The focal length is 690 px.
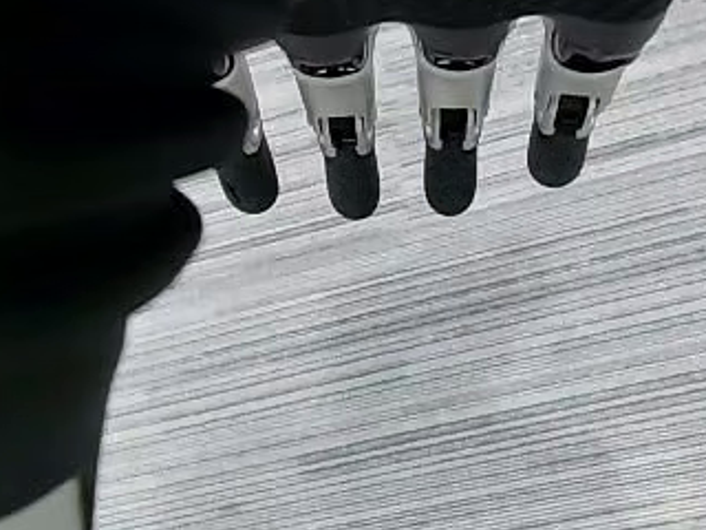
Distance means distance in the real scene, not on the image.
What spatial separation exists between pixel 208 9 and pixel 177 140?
0.036ft

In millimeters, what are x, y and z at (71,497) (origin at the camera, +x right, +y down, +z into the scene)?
(-28, 24, 75)

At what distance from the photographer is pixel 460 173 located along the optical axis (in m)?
0.172

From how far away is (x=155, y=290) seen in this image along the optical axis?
69 millimetres

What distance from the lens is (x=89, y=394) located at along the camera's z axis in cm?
6.9

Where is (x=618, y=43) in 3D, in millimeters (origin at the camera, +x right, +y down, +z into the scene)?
(41, -35, 104)

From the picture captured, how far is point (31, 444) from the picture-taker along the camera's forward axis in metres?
0.066

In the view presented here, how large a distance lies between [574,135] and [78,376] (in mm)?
125

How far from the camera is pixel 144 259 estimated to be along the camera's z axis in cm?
6.4

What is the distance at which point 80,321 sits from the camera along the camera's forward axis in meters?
0.063

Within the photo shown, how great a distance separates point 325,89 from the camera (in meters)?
0.137

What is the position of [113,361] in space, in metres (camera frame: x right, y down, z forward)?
(-0.023, 0.009, 0.071)

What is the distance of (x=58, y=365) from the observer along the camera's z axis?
0.210ft

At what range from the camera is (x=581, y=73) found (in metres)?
0.128
